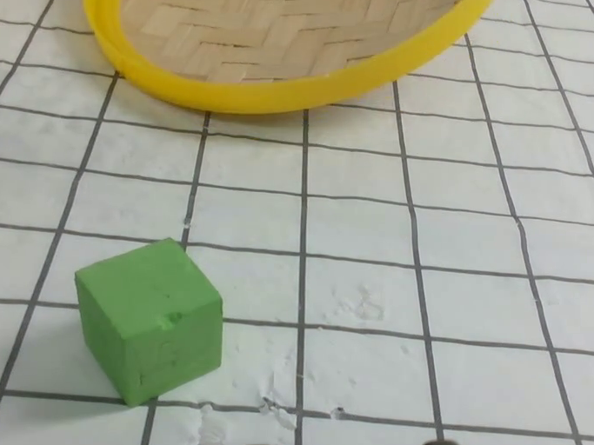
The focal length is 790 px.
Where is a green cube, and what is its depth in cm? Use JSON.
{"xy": [150, 319], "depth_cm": 23.6}
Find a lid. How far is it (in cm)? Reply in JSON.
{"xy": [284, 31], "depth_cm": 41.5}
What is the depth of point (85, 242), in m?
0.308
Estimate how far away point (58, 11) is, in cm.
43.7
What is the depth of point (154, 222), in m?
0.322
